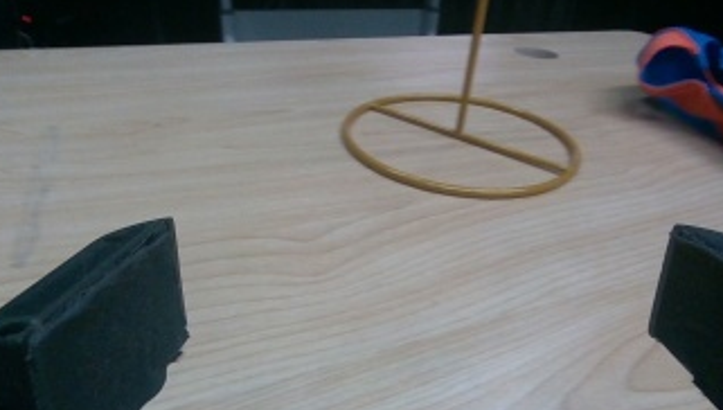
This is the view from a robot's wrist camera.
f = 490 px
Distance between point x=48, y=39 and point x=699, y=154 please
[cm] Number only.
193.1

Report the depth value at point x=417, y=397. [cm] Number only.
16.0

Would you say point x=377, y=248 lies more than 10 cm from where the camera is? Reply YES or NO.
YES.

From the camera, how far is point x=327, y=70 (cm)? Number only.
45.8

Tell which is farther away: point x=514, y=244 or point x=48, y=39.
point x=48, y=39

